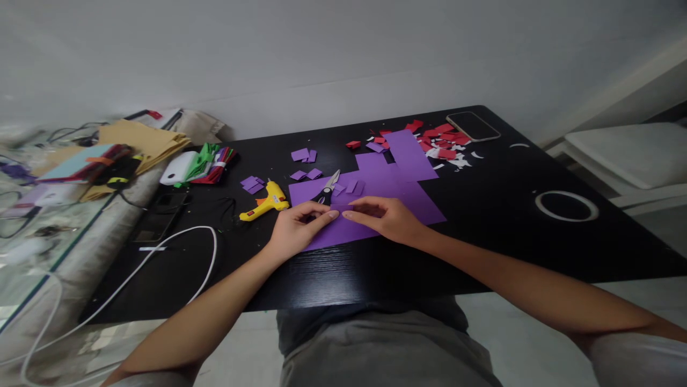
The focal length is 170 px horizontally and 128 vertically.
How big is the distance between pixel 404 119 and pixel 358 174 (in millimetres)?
294

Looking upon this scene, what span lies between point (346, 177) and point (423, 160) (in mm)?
196

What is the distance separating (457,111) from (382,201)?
50.3 centimetres

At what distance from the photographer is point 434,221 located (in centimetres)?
33.3

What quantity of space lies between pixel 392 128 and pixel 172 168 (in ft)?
2.14

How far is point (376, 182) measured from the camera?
0.40m

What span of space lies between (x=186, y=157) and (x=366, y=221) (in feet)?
1.92

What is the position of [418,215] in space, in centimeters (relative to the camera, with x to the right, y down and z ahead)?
(16.7, 6.1, 34.3)

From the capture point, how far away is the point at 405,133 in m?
0.46

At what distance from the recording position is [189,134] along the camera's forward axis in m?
0.58

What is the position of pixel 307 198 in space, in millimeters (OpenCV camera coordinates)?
(-65, 18, 397)

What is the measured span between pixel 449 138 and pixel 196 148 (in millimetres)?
834

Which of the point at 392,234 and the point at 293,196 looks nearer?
the point at 392,234

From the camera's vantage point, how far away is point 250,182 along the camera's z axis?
1.421 feet

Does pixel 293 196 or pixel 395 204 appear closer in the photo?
pixel 395 204

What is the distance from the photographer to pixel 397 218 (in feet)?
0.81

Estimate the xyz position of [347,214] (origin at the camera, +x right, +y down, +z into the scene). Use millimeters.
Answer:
(20, 48, 273)

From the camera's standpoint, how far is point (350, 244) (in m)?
0.33

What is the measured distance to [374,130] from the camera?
516 millimetres

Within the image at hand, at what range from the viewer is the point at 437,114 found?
50.7 centimetres
